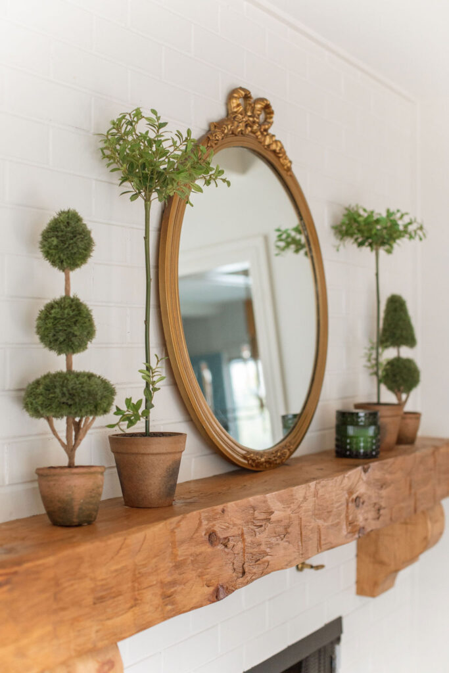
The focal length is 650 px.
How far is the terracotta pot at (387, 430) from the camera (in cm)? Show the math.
Endpoints: (380, 402), (381, 452)
Actual span ≈ 14.2 cm
Span in the image = √((381 − 380)² + (452 − 402)²) = 50 px
Depth = focal length × actual span / span in the image = 650 × 14.2 / 50 = 184.6 cm
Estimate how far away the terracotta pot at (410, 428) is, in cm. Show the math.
Endpoints: (412, 411), (406, 445)
Actual span ≈ 10.7 cm
Span in the image = √((412 − 406)² + (445 − 411)²) = 35 px
Depth = focal length × actual span / span in the image = 650 × 10.7 / 35 = 198.7 cm
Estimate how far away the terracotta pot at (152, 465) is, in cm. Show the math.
Endpoints: (109, 442), (186, 442)
Actual span ≈ 13.9 cm
Span in the image = 186 − 109 = 77 px
Depth = focal length × actual span / span in the image = 650 × 13.9 / 77 = 117.3 cm
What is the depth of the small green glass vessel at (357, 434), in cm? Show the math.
Endpoints: (357, 409), (357, 459)
Actual span ≈ 13.4 cm
Span in the image = 459 − 409 = 50 px
Depth = focal length × actual span / span in the image = 650 × 13.4 / 50 = 174.2 cm
